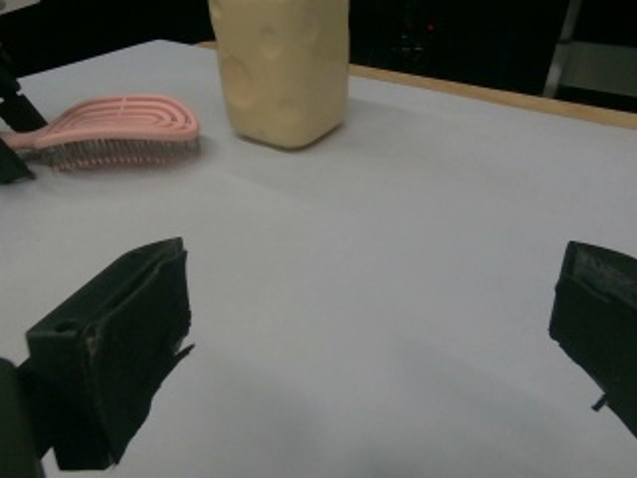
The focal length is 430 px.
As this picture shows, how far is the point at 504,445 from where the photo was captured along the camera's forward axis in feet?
0.50

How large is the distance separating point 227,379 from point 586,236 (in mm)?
210

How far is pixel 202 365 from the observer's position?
0.19m

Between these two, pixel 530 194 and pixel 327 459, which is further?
pixel 530 194

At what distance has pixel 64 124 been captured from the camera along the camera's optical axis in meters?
0.33

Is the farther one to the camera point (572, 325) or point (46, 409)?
point (572, 325)

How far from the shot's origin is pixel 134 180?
1.035 feet

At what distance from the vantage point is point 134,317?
71 mm

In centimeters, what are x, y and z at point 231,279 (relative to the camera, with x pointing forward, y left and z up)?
(22.8, 4.5, -2.1)

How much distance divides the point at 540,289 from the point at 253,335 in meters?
0.14

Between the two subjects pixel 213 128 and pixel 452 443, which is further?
pixel 213 128

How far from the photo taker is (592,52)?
1.39m

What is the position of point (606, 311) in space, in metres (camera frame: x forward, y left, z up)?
(0.075, -0.050, -0.013)

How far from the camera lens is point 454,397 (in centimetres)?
16.9

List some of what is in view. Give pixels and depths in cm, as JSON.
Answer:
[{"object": "cream cup", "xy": [285, 68], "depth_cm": 29.6}, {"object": "brush", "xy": [118, 124], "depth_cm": 32.1}]

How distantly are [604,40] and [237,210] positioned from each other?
1.66 m

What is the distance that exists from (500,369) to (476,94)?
0.39 m

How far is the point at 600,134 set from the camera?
34.7 cm
